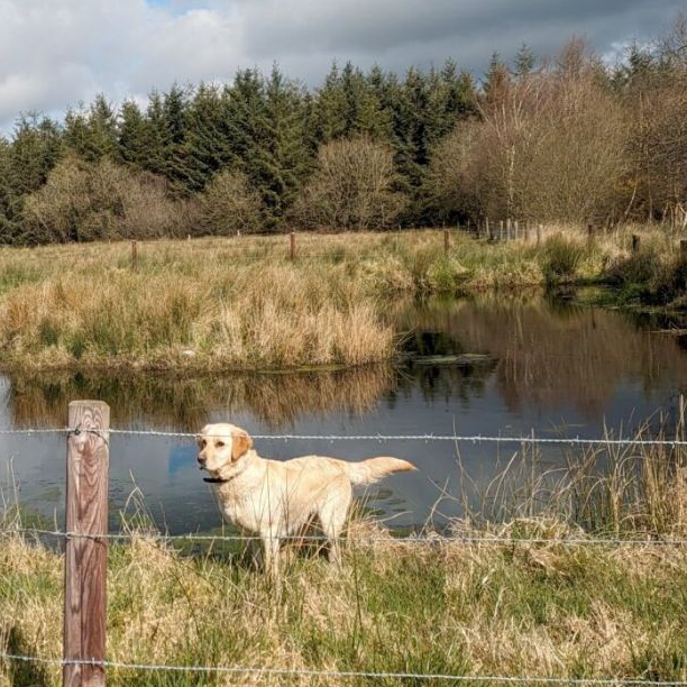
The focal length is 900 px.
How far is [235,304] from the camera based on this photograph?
15.3 m

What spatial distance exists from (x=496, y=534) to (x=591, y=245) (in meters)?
21.9

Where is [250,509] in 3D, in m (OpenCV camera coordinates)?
(-0.54, 0.94, 5.21)

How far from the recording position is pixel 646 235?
1069 inches

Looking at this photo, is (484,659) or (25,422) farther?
(25,422)

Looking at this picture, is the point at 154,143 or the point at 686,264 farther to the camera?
the point at 154,143

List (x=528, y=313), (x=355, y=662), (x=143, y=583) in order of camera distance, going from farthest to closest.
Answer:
(x=528, y=313) > (x=143, y=583) > (x=355, y=662)

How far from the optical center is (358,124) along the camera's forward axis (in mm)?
55184

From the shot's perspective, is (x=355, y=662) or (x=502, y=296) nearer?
(x=355, y=662)

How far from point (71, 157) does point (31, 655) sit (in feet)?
173

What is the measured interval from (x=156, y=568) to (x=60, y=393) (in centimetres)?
851

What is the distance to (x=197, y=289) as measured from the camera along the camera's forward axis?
52.0ft

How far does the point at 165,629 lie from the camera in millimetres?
4116

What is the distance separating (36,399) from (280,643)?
379 inches

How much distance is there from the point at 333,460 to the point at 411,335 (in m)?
11.9

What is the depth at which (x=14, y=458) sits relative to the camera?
30.9 ft

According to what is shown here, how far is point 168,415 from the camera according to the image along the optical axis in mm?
11300

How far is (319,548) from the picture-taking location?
17.4 feet

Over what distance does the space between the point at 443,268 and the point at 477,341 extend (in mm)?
8721

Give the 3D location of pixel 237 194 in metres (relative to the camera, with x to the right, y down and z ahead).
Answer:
(-5.92, -8.30, 49.30)

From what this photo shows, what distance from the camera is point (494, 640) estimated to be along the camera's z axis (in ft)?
12.9

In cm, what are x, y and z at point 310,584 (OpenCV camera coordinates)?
(-18, 123, 477)

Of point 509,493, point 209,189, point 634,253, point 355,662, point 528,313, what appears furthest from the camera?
point 209,189
